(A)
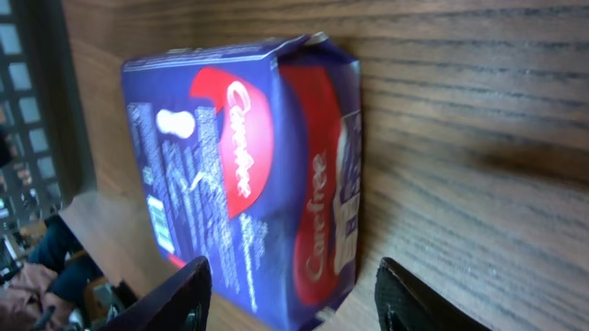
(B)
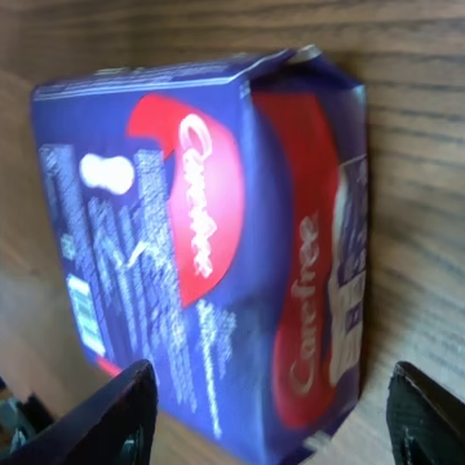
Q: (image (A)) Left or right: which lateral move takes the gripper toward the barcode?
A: Left.
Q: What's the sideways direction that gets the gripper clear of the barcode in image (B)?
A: Right.
